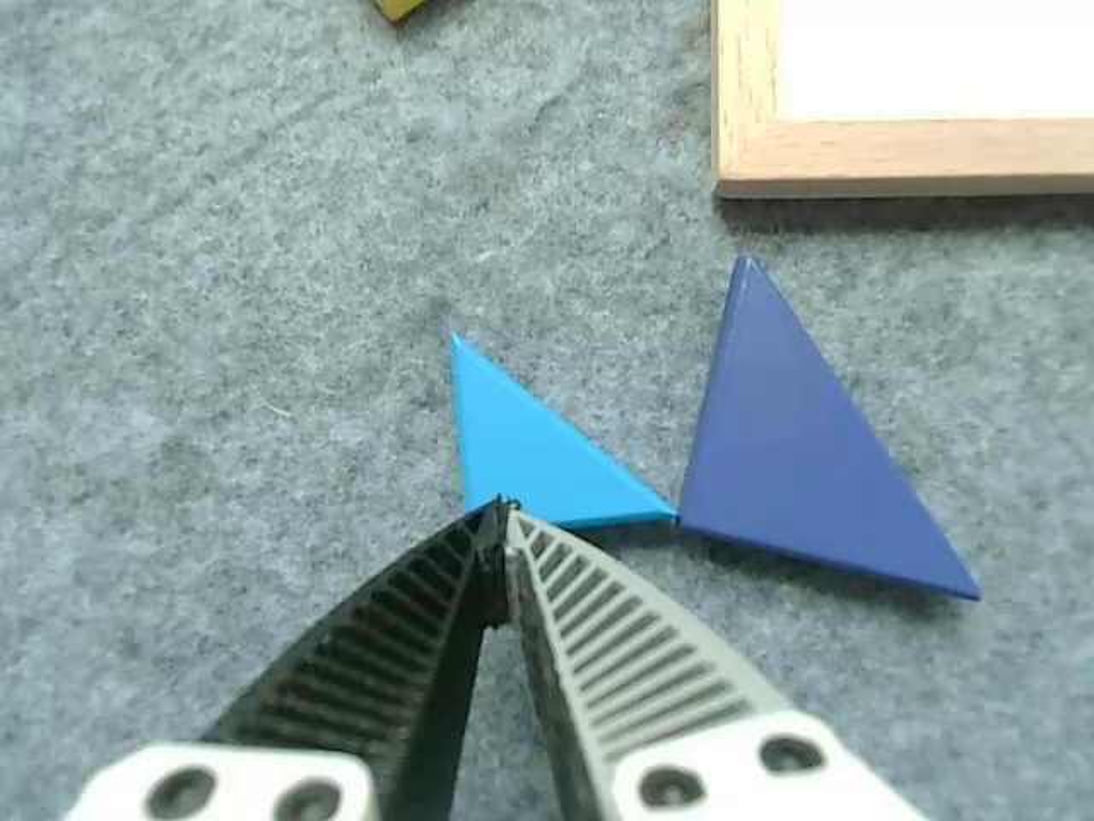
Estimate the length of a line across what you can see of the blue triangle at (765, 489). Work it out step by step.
Real span ≈ 3.1 cm
Edges: (704, 531), (866, 423)
Span in the image = sqrt((866 - 704)^2 + (531 - 423)^2) = 195 px
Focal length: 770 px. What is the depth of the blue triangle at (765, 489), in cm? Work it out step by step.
Distance from the camera = focal length * real span / span in the image = 770 * 3.1 / 195 = 12.2 cm
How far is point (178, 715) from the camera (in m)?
0.136
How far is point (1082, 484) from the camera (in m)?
0.128
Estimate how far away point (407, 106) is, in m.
0.141
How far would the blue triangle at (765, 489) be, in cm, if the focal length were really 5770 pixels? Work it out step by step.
Distance from the camera = focal length * real span / span in the image = 5770 * 3.1 / 195 = 91.7 cm
